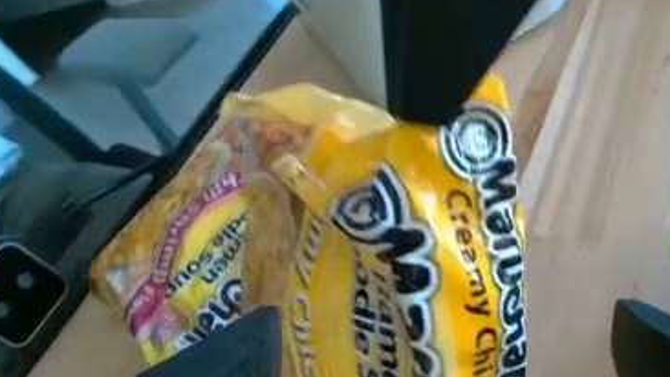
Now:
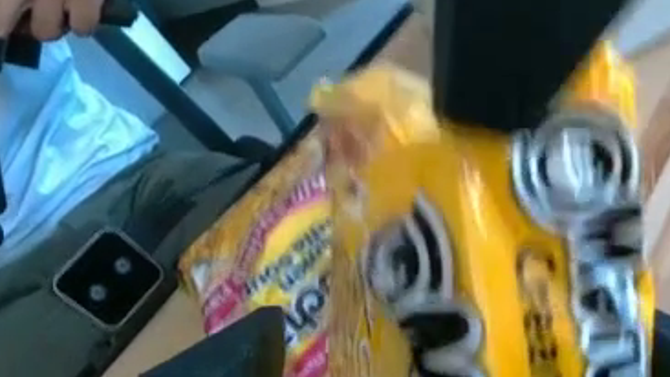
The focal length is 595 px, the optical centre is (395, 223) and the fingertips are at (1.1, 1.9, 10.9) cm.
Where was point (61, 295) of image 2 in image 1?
out of view
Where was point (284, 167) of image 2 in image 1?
[191, 169]
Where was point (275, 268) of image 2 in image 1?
[196, 263]
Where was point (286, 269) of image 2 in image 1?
[208, 264]
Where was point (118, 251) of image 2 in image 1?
[19, 266]
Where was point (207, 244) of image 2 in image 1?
[119, 249]
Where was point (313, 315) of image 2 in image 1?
[239, 302]
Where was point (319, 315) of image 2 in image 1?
[243, 301]
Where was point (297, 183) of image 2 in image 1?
[207, 183]
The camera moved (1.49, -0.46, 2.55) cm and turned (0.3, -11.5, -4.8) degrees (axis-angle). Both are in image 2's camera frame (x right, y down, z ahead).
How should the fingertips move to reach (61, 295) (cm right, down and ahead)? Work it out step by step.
Match in image 1: out of view, so can't triangulate
Depth by eye ≈ 29.6 cm
Right of the camera ≈ -16.8 cm
Down from the camera ≈ 3.6 cm
Offset = (right, down, depth) − fingertips = (-16.8, 3.6, 29.6) − (1.1, 1.9, 10.9) = (-17.9, 1.7, 18.7) cm
Between the fingers? no
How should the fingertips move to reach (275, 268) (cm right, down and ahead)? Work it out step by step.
Match in image 1: (196, 263)
Lens distortion: small
Without the rotation = (196, 263) rotated by (-0.3, 11.5, 4.8) degrees = (319, 253)
Shift in x = 319 − 275 = 44 px
Pixels from centre = 319 − 395 = -76 px
Depth = (focal length × move right − pixels from centre × move ahead) / shift = (595 × 1.49 − (-76) × 2.55) / 44 = (886.55 − (-193.8)) / 44 = 1080.35 / 44 = 24.6 cm
Right of the camera = (x − centre x) × depth / focal length = (275 − 395) × 24.6 / 595 = -5.0 cm
Down from the camera = (y − centre y) × depth / focal length = (268 − 223) × 24.6 / 595 = 1.9 cm
Offset = (right, down, depth) − fingertips = (-5.0, 1.9, 24.6) − (1.1, 1.9, 10.9) = (-6.1, 0.0, 13.7) cm
Between the fingers? no
